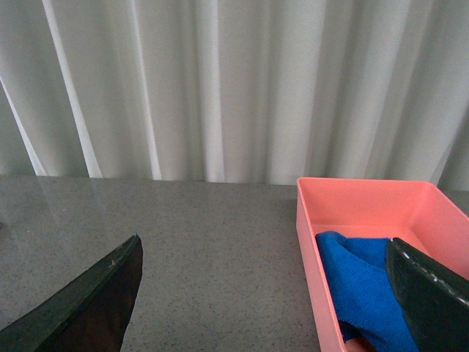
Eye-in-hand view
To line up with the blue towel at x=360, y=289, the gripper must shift right.
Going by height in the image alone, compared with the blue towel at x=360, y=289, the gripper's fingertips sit higher.
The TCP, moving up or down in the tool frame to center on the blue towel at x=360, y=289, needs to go 0.20m down.
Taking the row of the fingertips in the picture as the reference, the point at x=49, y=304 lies below it.
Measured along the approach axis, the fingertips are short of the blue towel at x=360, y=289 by 0.15m.
